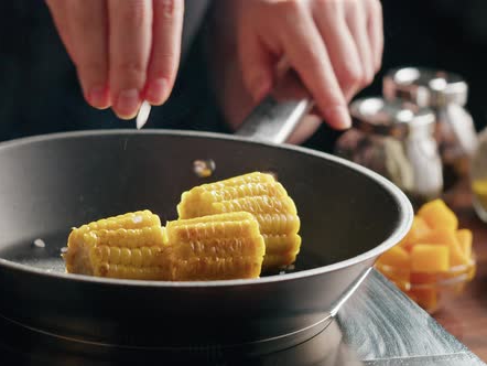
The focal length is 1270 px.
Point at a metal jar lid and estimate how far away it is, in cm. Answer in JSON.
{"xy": [425, 86], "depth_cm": 93.9}
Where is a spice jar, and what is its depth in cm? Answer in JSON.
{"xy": [444, 110], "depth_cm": 94.2}
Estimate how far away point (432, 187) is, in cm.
87.2
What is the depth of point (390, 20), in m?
1.212
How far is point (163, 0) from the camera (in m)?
0.649
